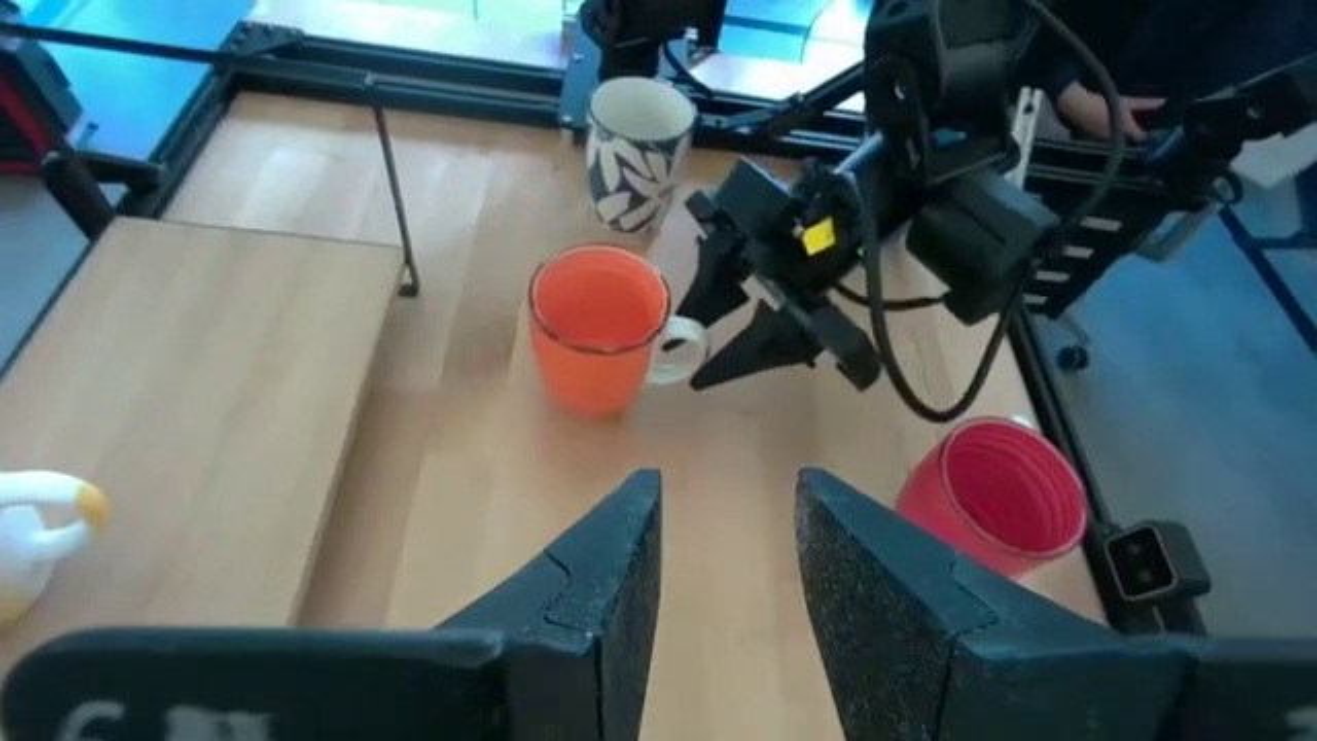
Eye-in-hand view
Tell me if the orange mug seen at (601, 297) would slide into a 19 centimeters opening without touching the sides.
Yep.
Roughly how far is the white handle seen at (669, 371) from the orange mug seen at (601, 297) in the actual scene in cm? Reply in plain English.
roughly 7 centimeters
